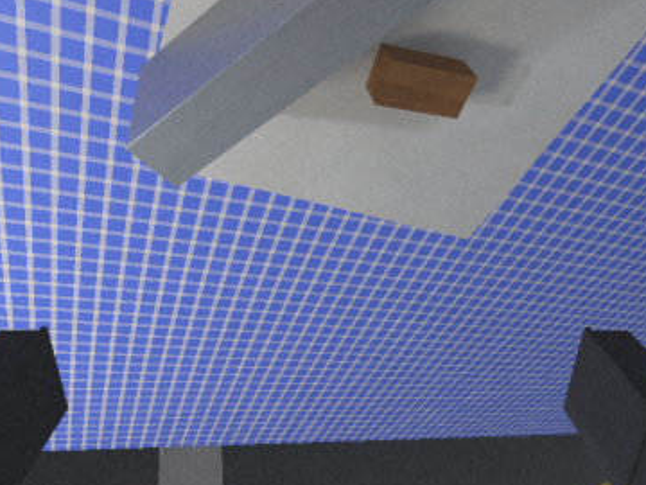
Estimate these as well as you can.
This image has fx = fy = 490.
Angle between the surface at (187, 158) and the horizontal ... 0 deg
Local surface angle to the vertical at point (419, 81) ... 90 deg
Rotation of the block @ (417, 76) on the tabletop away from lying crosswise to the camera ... 16 deg
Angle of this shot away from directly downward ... 47 deg
